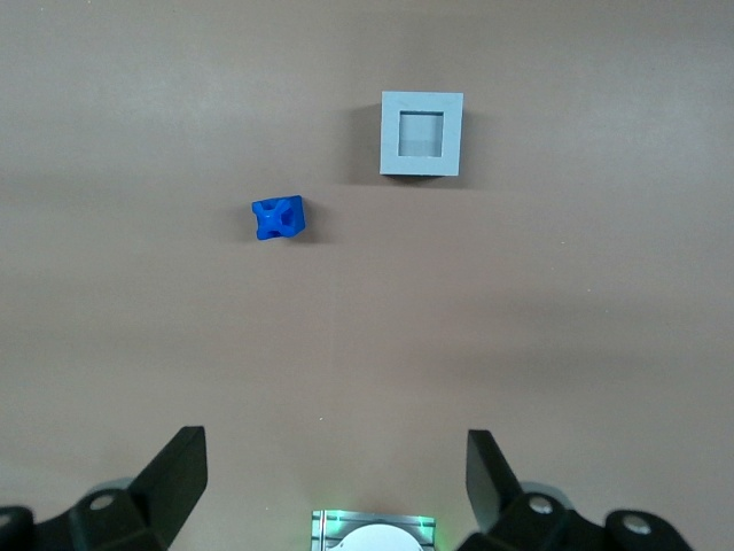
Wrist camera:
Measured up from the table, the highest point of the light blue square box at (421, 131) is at 79 mm.
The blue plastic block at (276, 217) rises 89 mm from the table.
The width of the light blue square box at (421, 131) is 90 mm.
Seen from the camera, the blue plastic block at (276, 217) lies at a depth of 512 mm.
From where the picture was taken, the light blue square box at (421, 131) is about 510 mm away.
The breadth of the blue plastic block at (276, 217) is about 44 mm.
